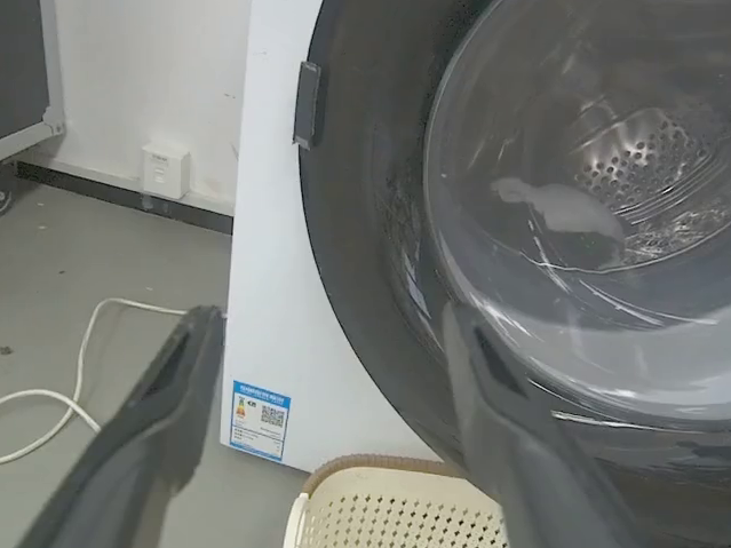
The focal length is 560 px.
How do the door located at 366,232 and the spot at pixel 334,28 compare, which is closer to the camera?
Answer: The spot at pixel 334,28.
What's the spatial distance between the spot at pixel 109,219 and the door located at 366,232?
Answer: 912mm.
camera to the spot at pixel 483,181 distance pls
Answer: 480mm.
I'm trying to tell which is farther from the camera, the spot at pixel 109,219 or the spot at pixel 678,53.
Answer: The spot at pixel 109,219.
At what distance from the camera does the spot at pixel 714,191 appear?
Answer: 450mm.
Report the depth value at the spot at pixel 296,66.
Answer: 436mm.
How long would a straight line from the spot at pixel 334,28 to the spot at pixel 296,66 be?
Answer: 52mm.
Can you tell if the spot at pixel 435,151 is more than 200mm away from the camera? Return a boolean.
Answer: True
